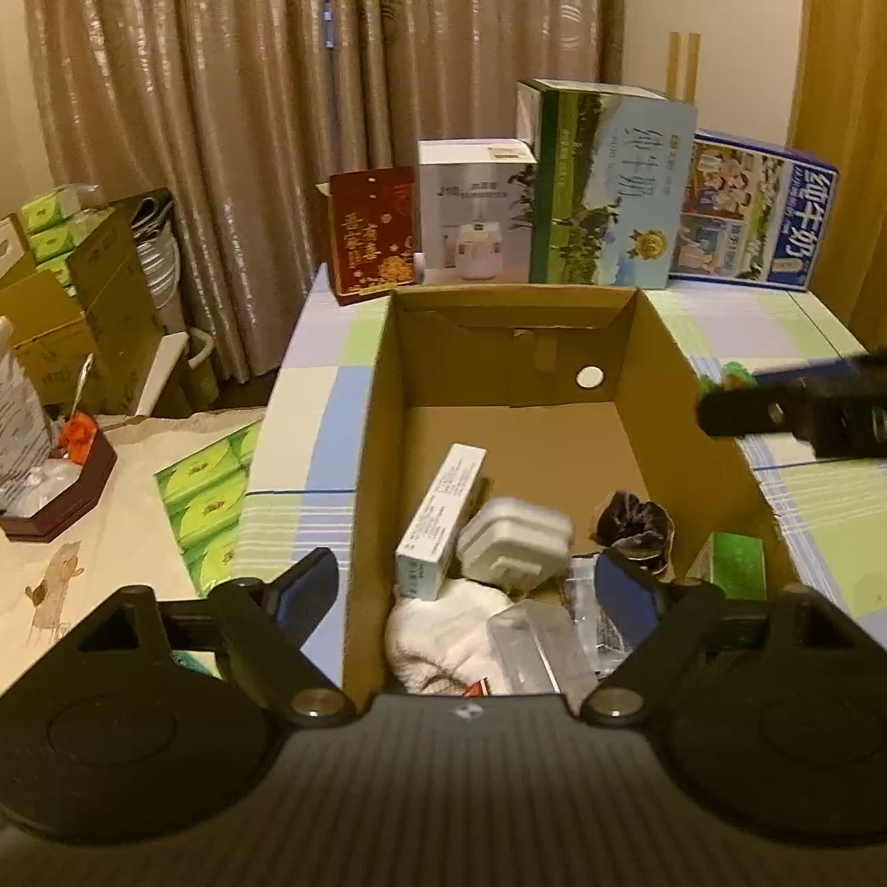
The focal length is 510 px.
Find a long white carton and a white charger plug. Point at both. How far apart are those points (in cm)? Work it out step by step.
Long white carton: at (440, 518), depth ≈ 32.5 cm
White charger plug: at (516, 546), depth ≈ 29.9 cm
Difference across the image ≈ 4.8 cm
Depth difference = 32.5 − 29.9 = 2.6 cm
Straight-line distance = √(difference across the image² + depth difference²) = √(4.8² + 2.6²) = 5.5 cm
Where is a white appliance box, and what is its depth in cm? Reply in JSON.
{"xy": [473, 211], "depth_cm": 57.5}
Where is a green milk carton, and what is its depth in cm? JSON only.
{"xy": [610, 191], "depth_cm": 56.8}
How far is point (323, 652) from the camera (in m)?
0.305
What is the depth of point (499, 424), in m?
0.476
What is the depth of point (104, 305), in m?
0.875
